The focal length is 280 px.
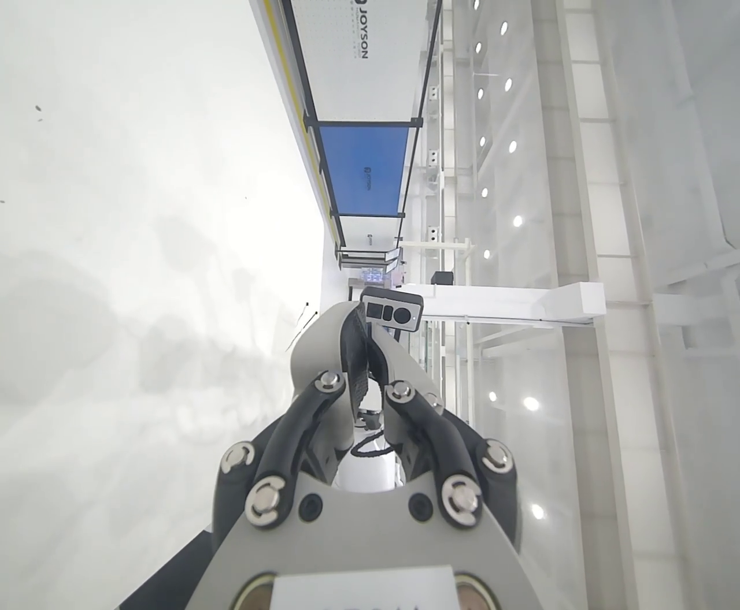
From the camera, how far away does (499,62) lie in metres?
4.280

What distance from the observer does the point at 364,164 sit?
101.78 inches

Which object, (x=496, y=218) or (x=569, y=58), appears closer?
(x=569, y=58)

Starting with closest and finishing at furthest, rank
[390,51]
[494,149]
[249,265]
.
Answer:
[249,265] < [390,51] < [494,149]

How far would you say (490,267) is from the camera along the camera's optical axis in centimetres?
457.7

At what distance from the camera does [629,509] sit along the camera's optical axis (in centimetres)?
214.9

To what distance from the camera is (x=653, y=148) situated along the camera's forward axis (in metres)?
2.439

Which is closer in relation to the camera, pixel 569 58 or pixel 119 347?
pixel 119 347

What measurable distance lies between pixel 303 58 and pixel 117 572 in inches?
101.35

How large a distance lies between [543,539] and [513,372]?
6.743 ft

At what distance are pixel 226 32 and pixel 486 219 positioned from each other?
5.306 m

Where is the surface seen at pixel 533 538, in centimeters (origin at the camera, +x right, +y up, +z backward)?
(215.4, -275.5, -325.4)

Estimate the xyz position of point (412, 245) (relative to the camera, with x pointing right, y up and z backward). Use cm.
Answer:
(91.2, 143.8, -492.8)

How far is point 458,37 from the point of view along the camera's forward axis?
494.9 cm

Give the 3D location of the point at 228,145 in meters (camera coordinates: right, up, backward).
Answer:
(-0.147, 0.191, -0.281)

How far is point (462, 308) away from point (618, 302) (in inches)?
60.38

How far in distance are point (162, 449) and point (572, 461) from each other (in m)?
3.863

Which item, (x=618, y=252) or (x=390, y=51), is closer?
(x=390, y=51)

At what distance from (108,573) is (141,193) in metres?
0.256

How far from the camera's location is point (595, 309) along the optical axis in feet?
8.294

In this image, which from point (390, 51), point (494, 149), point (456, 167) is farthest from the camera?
point (456, 167)

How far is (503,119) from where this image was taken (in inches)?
169.94

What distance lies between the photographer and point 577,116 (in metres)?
2.925
